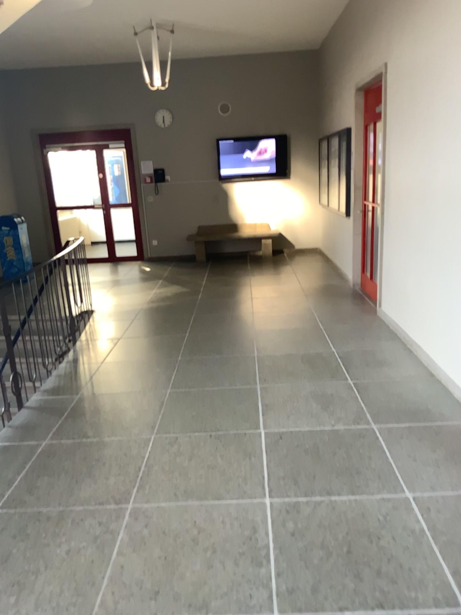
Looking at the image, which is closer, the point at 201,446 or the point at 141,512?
the point at 141,512

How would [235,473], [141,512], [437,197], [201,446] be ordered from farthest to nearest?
[437,197] → [201,446] → [235,473] → [141,512]

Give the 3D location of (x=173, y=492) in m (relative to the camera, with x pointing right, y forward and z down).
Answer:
(-0.30, 2.63, 0.97)

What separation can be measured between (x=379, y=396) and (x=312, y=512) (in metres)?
1.34

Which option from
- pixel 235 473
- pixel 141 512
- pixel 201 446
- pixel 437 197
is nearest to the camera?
pixel 141 512

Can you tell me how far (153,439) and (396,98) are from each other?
351cm

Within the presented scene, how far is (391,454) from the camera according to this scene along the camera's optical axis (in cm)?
285

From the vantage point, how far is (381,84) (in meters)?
4.81

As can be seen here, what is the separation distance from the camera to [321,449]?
9.64 ft

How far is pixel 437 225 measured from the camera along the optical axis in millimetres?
3717

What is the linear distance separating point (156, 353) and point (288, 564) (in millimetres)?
2755

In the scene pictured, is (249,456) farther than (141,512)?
Yes

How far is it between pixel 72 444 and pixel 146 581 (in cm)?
130

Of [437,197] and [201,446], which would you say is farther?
[437,197]

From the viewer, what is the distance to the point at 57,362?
172 inches

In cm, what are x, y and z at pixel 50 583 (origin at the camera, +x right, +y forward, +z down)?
(-74, 209, 114)

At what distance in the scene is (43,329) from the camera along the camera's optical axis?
190 inches

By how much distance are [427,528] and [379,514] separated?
0.70 ft

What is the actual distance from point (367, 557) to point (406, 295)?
276 centimetres

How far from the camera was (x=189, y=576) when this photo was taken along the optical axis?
81.8 inches

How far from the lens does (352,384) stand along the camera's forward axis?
3770mm

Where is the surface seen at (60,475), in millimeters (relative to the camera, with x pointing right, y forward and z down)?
(-959, 2840, 950)

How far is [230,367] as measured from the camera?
4230 millimetres
